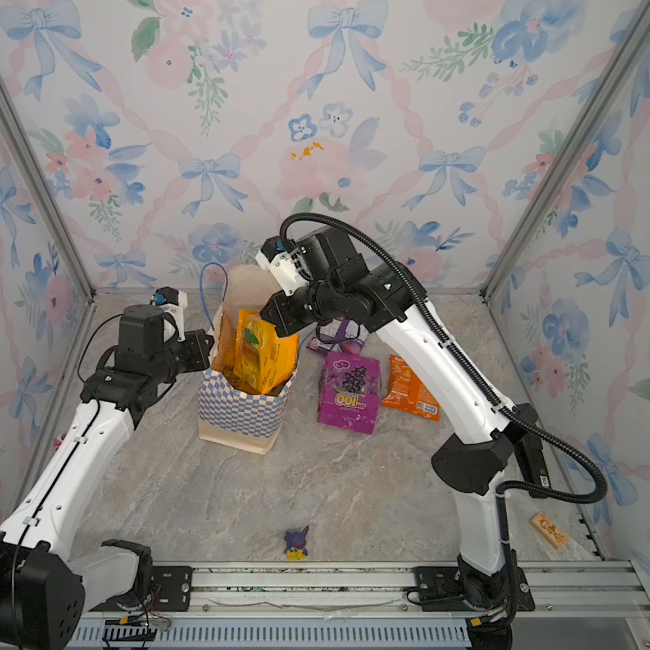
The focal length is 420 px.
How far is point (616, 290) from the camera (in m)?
0.821
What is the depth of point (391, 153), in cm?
95.6
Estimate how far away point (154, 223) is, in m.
1.097
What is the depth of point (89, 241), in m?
1.129
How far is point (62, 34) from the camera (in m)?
0.774
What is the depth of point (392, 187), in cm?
102.2
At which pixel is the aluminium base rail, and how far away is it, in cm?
(235, 605), 74.1 cm
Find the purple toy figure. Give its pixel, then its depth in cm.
(295, 542), 75.8 cm
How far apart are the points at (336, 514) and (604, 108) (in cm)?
97.2
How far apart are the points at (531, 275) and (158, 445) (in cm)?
102.1
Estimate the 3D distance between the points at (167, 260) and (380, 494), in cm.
81.4
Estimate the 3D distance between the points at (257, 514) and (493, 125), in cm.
95.9
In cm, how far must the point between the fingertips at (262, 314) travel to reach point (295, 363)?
10.4
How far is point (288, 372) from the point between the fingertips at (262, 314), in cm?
11.1
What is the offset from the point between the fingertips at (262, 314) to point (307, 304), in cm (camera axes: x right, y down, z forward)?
6.5, -0.8, -12.3
